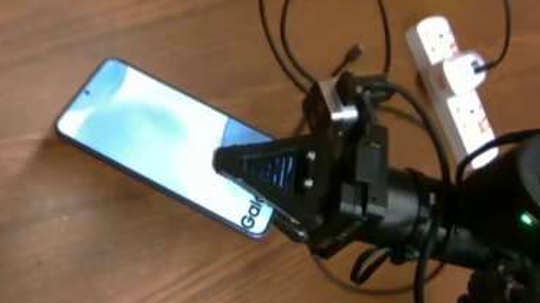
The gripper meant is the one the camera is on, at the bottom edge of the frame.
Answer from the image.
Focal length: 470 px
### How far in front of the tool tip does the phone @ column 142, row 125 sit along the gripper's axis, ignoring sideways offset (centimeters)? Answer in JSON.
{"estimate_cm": 22}

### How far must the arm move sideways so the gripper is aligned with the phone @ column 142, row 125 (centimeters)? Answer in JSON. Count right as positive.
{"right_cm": -5}

